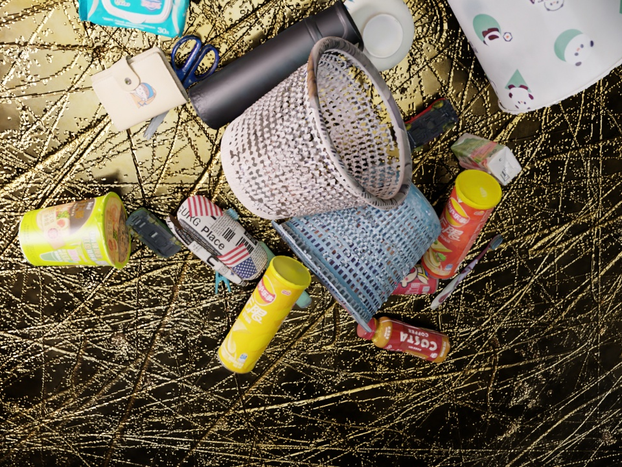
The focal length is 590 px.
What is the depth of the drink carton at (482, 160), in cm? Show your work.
Edges: (454, 143), (519, 172)
True span parallel to the image plane ≈ 11.4 cm
Span in pixels = √((519 - 454)² + (172 - 143)²) = 71 px
Depth = focal length · true span / span in pixels = 590 · 11.4 / 71 = 94.7 cm
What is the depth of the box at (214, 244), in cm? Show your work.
Edges: (181, 203), (260, 275)
True span parallel to the image plane ≈ 16.6 cm
Span in pixels = √((260 - 181)² + (275 - 203)²) = 107 px
Depth = focal length · true span / span in pixels = 590 · 16.6 / 107 = 91.5 cm
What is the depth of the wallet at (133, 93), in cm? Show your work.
Edges: (102, 105), (173, 69)
True span parallel to the image plane ≈ 10.9 cm
Span in pixels = √((173 - 102)² + (105 - 69)²) = 80 px
Depth = focal length · true span / span in pixels = 590 · 10.9 / 80 = 80.4 cm
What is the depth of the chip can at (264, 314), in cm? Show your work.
Edges: (297, 260), (231, 371)
True span parallel to the image plane ≈ 21.3 cm
Span in pixels = √((297 - 231)² + (371 - 260)²) = 129 px
Depth = focal length · true span / span in pixels = 590 · 21.3 / 129 = 97.4 cm
